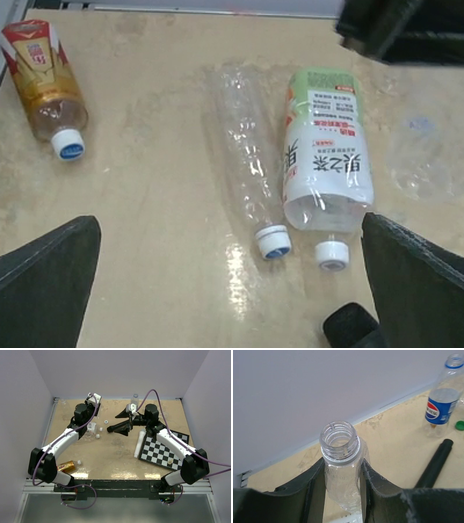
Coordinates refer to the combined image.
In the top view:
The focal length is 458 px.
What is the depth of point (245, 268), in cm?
44.1
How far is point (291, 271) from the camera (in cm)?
44.3
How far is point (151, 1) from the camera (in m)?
0.721
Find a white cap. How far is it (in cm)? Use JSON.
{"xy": [331, 254], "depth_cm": 40.0}
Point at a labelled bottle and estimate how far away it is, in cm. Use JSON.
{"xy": [323, 158], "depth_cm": 43.4}
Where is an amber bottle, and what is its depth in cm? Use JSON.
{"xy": [39, 77], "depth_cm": 48.3}
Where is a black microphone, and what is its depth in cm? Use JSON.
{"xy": [363, 343], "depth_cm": 36.1}
